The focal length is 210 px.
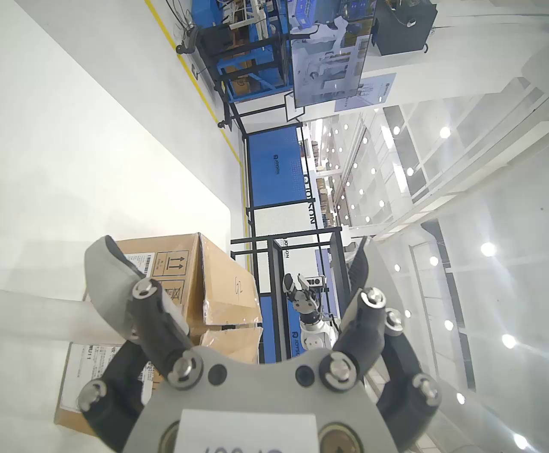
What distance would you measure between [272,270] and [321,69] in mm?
2434

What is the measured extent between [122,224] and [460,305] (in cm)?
574.1

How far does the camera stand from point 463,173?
3628 millimetres

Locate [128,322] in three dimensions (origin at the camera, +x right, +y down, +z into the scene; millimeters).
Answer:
(-54, 37, 80)

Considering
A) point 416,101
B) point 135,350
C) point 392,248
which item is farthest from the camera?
point 392,248

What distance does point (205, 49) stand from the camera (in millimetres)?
2041

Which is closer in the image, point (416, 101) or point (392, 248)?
point (416, 101)

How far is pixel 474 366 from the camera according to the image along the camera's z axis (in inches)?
136.80

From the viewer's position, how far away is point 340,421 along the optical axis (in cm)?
4.7

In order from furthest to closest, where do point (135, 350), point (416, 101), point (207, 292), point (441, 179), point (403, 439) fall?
1. point (441, 179)
2. point (416, 101)
3. point (207, 292)
4. point (135, 350)
5. point (403, 439)

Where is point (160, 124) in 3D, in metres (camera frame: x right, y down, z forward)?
(-0.754, -0.785, 1.484)

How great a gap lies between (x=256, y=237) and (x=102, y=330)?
885 millimetres

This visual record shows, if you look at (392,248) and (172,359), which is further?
(392,248)

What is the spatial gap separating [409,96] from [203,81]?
10.677 ft

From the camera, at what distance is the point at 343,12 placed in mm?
1702

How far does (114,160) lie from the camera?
339mm

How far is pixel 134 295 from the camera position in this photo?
76 millimetres

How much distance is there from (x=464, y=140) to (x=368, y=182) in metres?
2.551

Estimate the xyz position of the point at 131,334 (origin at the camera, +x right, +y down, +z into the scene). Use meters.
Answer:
(-0.053, 0.042, 0.080)

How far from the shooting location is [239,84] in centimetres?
291.7

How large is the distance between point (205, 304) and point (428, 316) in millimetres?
6179

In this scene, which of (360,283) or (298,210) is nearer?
(360,283)

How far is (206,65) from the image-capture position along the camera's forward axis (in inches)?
86.70
